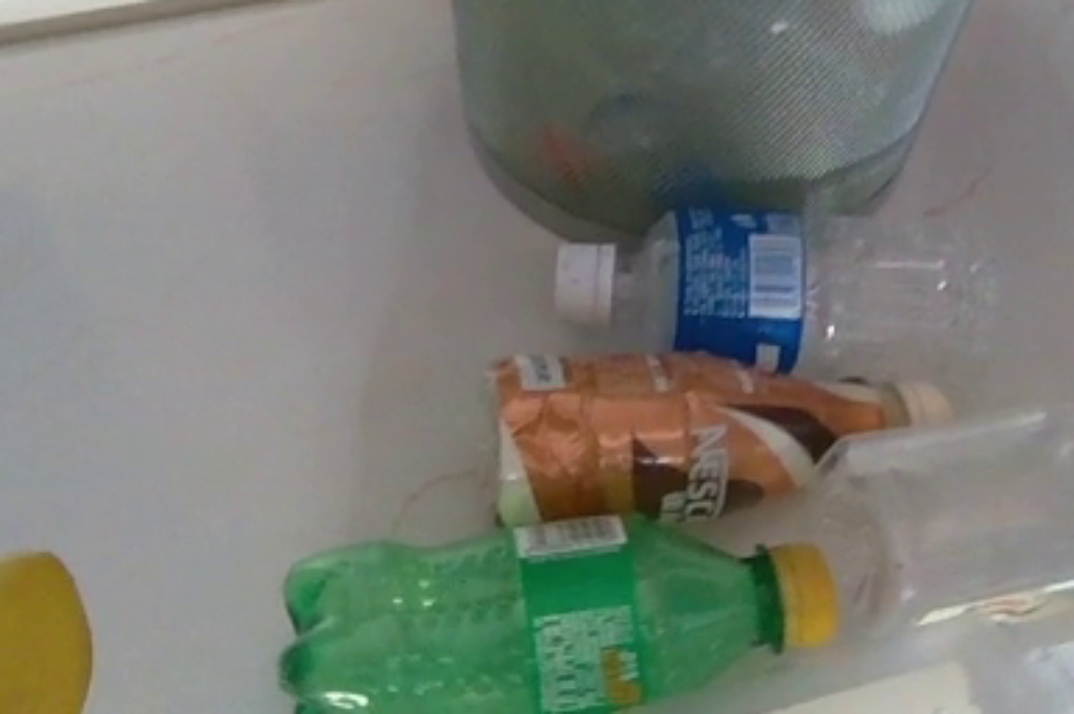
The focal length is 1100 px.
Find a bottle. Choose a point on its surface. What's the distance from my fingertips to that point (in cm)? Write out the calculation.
Where the fingertips would meet: at (630, 607), depth ≈ 9.4 cm
Bottle: at (503, 634), depth ≈ 29.5 cm
Ahead = object depth − fingertip depth = 29.5 − 9.4 = 20.1 cm
Right of the fingertips ≈ -3.1 cm
Down from the fingertips ≈ 8.3 cm
Distance = √(ahead² + right² + down²) = √(20.1² + (-3.1)² + 8.3²) = 22.0 cm
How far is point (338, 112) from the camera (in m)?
0.521
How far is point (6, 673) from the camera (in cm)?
8.4
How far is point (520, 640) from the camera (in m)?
0.294
